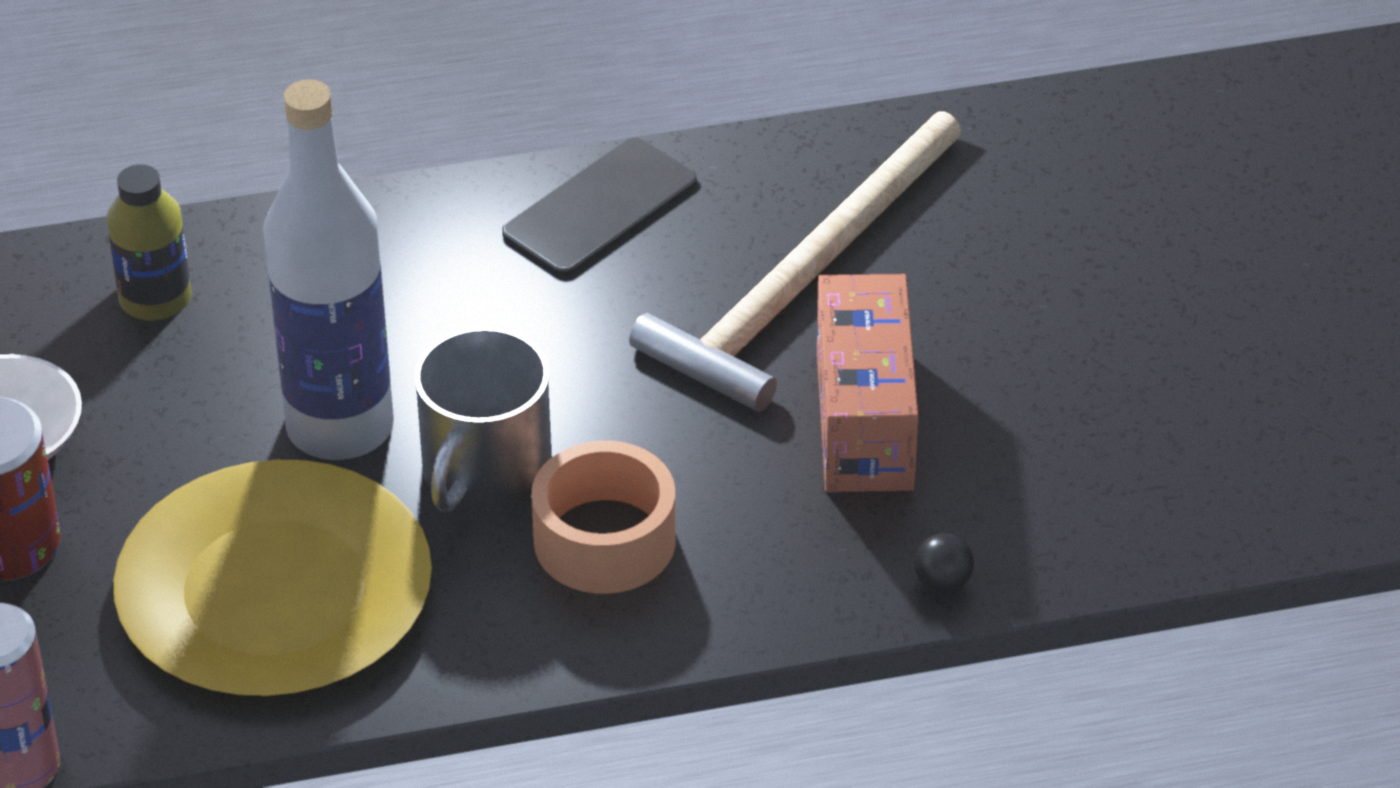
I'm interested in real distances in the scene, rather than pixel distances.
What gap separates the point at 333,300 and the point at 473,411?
0.17 metres

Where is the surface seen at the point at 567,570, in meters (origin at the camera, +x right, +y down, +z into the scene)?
(-0.089, 0.118, 2.541)

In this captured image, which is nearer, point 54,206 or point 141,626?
point 141,626

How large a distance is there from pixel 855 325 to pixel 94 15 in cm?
188.1

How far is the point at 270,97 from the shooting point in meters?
4.18

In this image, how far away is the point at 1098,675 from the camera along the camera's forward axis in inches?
141.54

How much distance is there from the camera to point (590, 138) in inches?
162.84

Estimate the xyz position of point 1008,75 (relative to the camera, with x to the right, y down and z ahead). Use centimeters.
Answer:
(34.2, -35.3, 420.8)

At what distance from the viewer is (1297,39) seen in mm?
2952

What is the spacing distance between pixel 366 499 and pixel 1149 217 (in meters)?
0.63

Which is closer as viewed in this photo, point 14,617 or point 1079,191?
point 14,617

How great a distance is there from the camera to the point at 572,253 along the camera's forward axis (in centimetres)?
277.1

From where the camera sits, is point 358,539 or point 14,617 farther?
point 358,539

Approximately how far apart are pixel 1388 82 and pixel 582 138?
54.59 inches

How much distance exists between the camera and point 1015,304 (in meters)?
2.74

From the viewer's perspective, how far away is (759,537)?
258.4 cm

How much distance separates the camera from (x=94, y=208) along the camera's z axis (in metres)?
4.06
